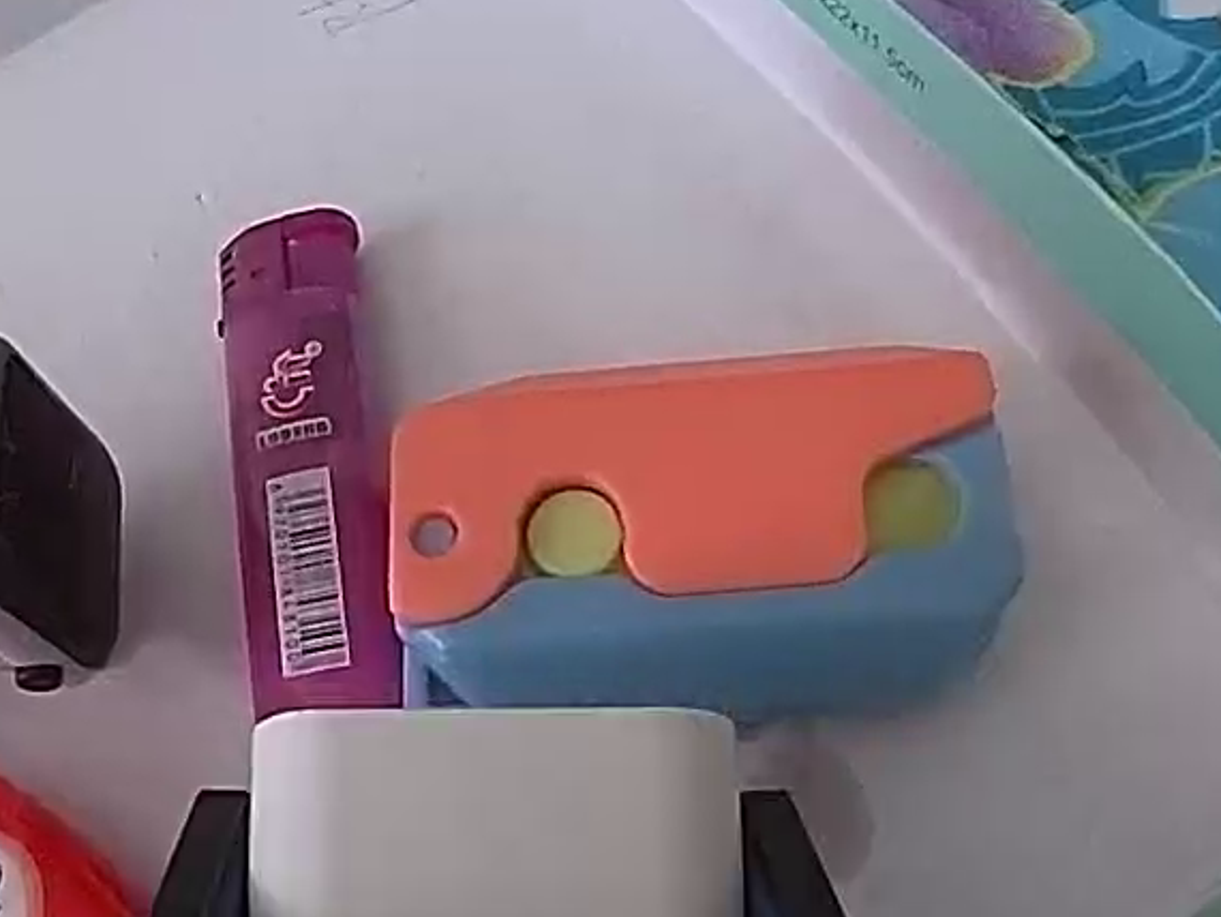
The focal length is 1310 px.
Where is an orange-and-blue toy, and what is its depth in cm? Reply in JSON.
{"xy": [778, 532], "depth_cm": 13.8}
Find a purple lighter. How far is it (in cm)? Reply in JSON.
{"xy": [313, 513], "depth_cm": 16.0}
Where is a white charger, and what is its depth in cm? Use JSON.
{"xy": [491, 909], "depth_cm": 9.8}
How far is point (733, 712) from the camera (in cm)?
14.3
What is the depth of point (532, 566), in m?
0.142
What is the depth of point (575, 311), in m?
0.180
